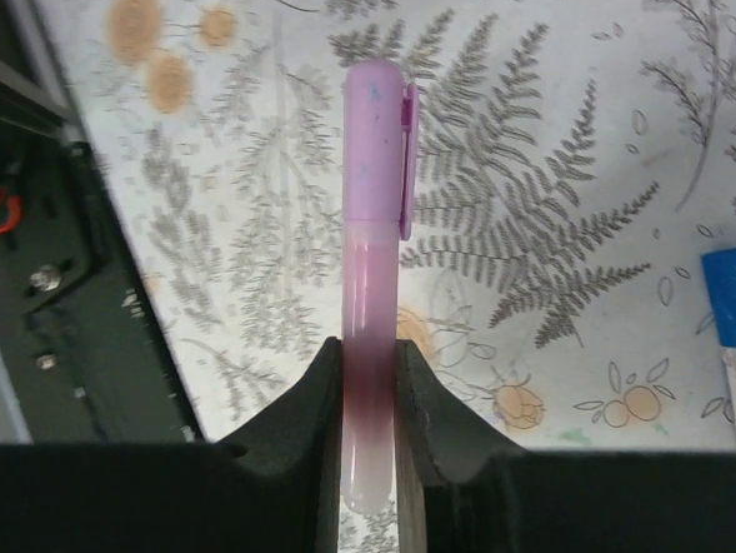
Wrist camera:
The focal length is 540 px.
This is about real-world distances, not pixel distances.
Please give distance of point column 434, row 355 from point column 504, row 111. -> 100 mm
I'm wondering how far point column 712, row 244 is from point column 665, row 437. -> 69 mm
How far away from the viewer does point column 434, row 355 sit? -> 223 mm
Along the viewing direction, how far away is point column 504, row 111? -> 207 mm
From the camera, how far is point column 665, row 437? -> 189 mm
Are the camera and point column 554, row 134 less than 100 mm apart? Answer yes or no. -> no
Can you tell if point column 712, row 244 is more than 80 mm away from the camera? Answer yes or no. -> yes
